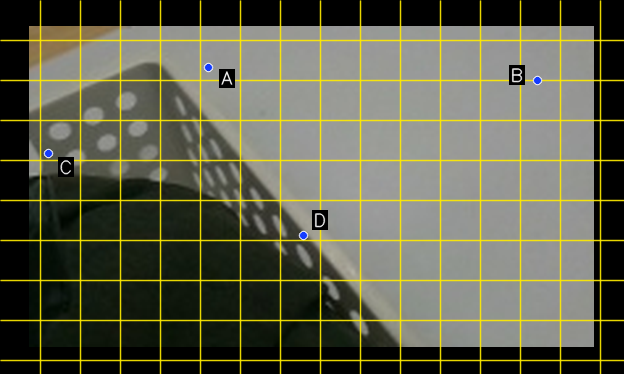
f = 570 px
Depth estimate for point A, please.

Maybe 0.379 m.

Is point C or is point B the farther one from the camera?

Point B is deeper.

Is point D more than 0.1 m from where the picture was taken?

yes

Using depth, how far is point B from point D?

About 0.235 m.

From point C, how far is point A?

Straight line: 0.153 m.

